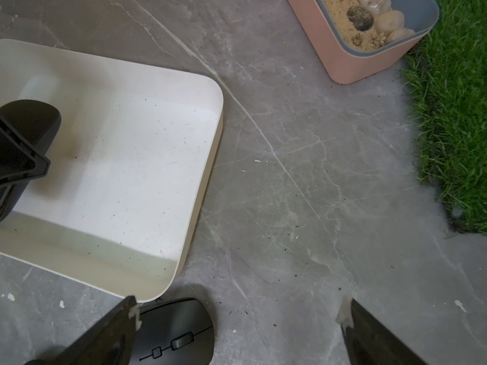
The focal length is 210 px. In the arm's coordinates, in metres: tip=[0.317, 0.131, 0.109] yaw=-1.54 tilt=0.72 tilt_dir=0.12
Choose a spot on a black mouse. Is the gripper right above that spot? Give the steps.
Black mouse: at (173, 347)
Going straight down, the gripper lands at: (240, 275)
Gap right in the picture ≈ -0.052 m
Gap up in the picture ≈ -0.046 m
Picture right, in the arm's axes = (cos(yaw), sin(yaw)) = (cos(-1.54), sin(-1.54)) = (0.031, -1.000)
Picture up, in the arm's axes = (-sin(yaw), cos(yaw)) = (1.000, 0.031)
Move = gap right * picture right + gap up * picture up = -0.052 * (0.031, -1.000) + (-0.046) * (1.000, 0.031) = (-0.048, 0.051) m
Goal = tip + move = (0.317, 0.131) + (-0.048, 0.051) = (0.269, 0.182) m
Length of the move = sqrt((-0.048)^2 + 0.051^2) = 0.070 m
Lined up (within 0.02 m)? 0.070 >= 0.02, so no
